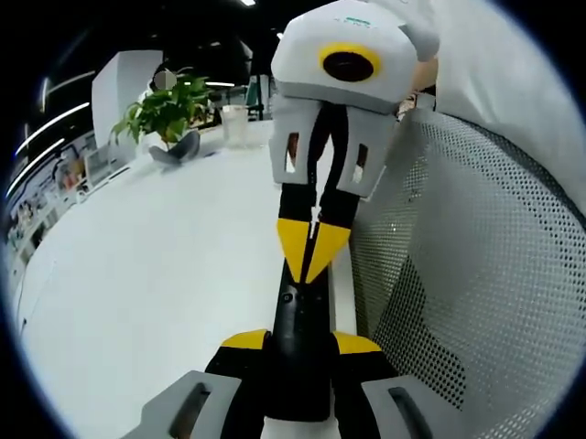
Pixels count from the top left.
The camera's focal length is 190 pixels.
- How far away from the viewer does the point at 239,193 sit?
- About 29.8 cm.
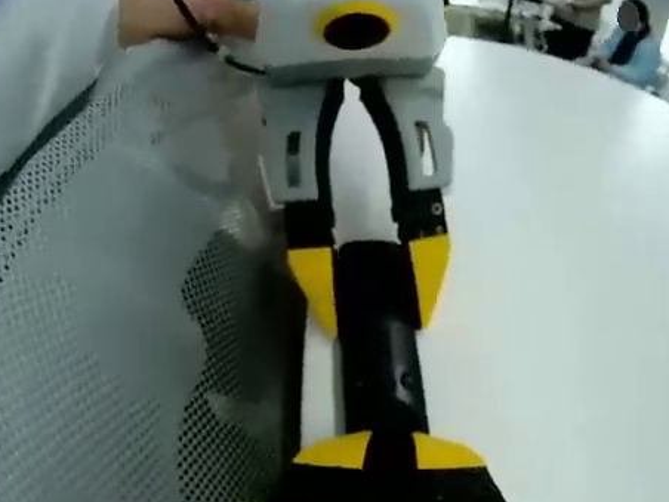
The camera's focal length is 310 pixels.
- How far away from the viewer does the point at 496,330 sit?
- About 15.2 cm.
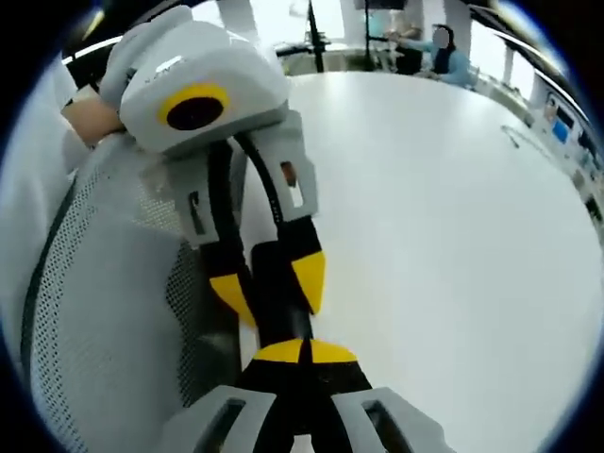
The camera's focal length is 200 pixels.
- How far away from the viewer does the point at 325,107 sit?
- About 31.9 cm.
